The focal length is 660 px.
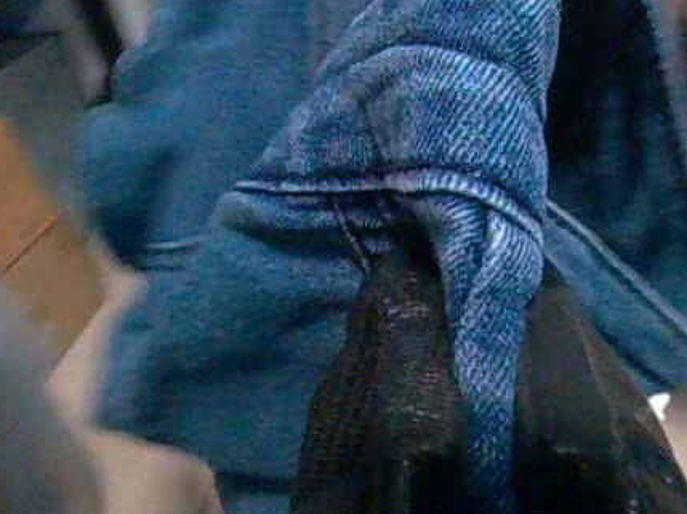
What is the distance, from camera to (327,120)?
92 mm

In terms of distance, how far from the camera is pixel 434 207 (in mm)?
72

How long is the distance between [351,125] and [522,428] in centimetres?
4.7

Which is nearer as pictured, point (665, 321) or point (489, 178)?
point (489, 178)

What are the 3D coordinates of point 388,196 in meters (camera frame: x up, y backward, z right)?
(0.008, -0.086, 0.006)

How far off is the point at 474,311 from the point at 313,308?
0.044 m

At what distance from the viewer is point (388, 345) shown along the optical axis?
0.064m

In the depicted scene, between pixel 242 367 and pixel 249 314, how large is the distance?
0.037 feet

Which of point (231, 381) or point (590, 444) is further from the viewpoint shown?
point (231, 381)

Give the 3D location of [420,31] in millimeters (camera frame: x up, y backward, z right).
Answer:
(28, -81, 10)

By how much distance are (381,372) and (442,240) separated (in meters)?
0.017

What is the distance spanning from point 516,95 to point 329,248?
0.039m

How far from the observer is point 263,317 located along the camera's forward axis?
0.358 feet

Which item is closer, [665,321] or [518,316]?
[518,316]

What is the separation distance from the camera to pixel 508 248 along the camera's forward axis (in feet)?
0.223

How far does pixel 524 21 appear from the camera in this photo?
7.7 centimetres

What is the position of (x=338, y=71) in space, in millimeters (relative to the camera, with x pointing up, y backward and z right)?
(27, -93, -1)

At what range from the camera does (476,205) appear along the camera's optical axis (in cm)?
7.0

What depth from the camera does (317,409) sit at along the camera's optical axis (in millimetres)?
65

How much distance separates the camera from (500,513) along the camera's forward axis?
0.064 m
